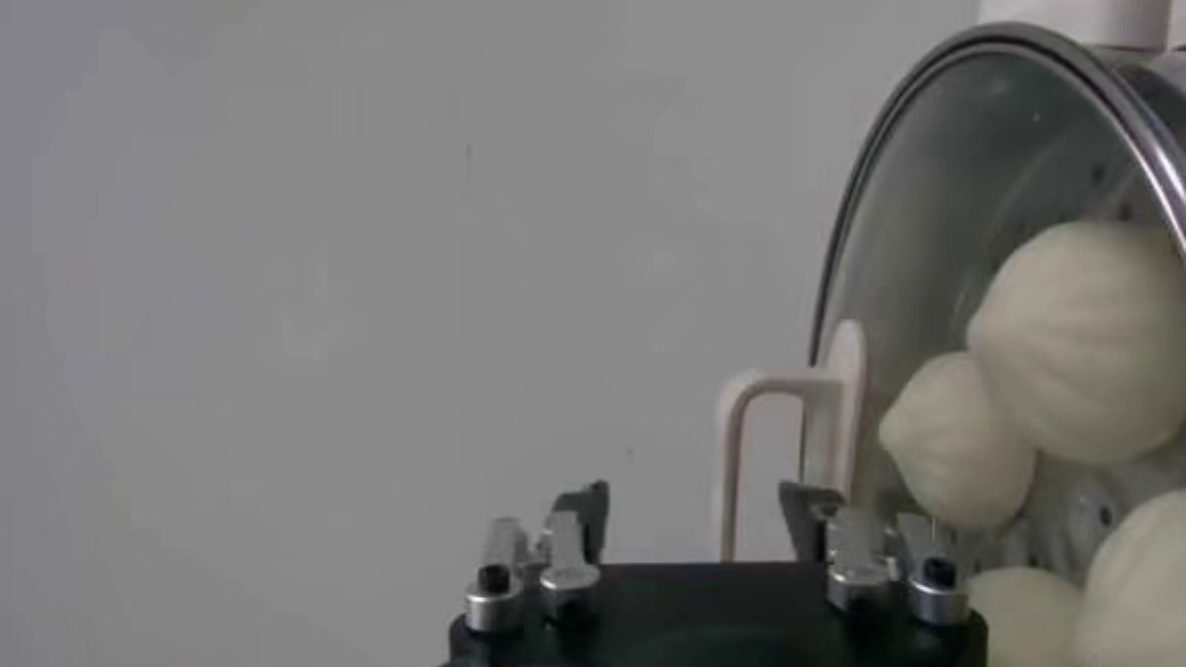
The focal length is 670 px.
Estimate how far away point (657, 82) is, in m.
0.510
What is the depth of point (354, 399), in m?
0.546
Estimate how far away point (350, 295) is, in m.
0.536
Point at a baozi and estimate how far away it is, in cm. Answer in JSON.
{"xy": [966, 461], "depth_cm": 27.4}
